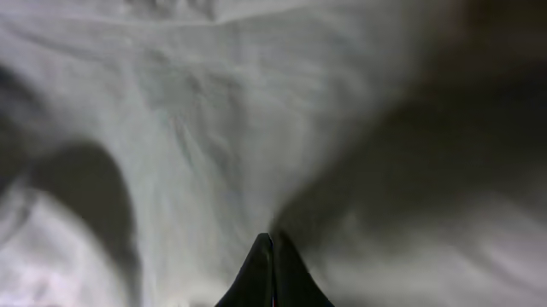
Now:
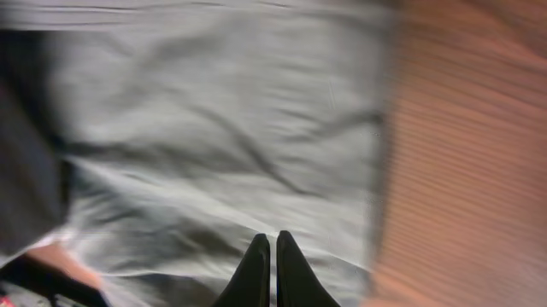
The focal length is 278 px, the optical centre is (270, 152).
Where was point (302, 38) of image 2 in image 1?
[317, 92]
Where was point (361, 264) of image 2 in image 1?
out of view
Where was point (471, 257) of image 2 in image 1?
out of view
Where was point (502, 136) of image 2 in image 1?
out of view
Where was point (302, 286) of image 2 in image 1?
on the gripper
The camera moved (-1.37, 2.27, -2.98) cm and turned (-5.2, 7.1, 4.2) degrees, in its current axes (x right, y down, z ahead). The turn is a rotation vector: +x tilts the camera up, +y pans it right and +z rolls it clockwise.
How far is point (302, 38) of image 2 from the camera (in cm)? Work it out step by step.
Match in image 1: (317, 92)
Lens distortion: small
Corrected for the turn = (317, 92) rotated by (5.2, -7.1, -4.2) degrees = (277, 64)
Shift in y = 64 - 38 = 26 px
Pixels from centre = 64 - 152 = -88 px
Depth = (focal length * move down - pixels from centre * move ahead) / shift = (278 * 2.27 - (-88) * (-2.98)) / 26 = (631.06 - 262.24) / 26 = 368.82 / 26 = 14.2 cm
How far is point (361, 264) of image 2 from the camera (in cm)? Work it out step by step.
Match in image 1: out of view, so can't triangulate
Depth by eye ≈ 21.1 cm
